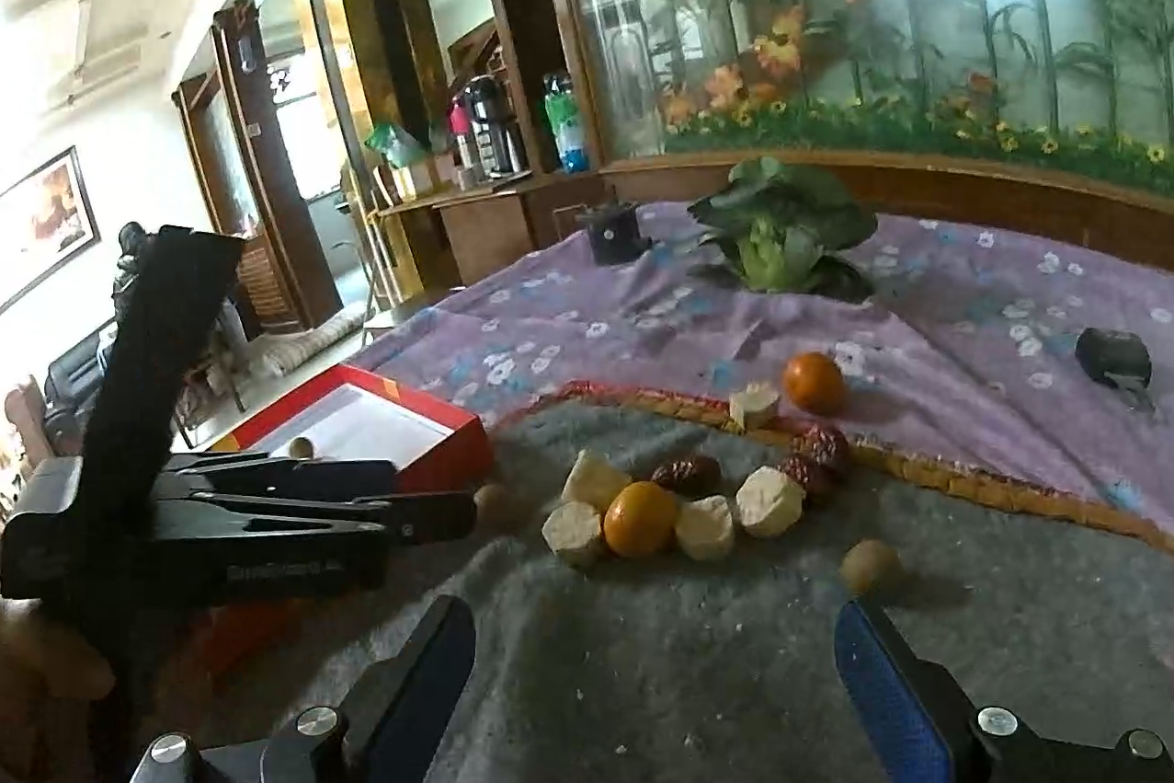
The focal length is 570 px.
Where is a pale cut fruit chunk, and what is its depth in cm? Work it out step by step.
Position in the image: (702, 527)
Opposite edges: (698, 499), (710, 560)
Size in the image = √((710 − 698)² + (560 − 499)²) = 62 px
True size ≈ 2.7 cm
Depth = focal length × true size ÷ size in the image = 570 × 2.7 ÷ 62 = 24.8 cm
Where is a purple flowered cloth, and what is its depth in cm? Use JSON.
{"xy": [927, 374], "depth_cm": 29.6}
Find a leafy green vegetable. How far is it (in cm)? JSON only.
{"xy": [779, 220], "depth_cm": 41.0}
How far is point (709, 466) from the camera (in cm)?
26.6
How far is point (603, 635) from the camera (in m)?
0.215
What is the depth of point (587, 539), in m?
0.235
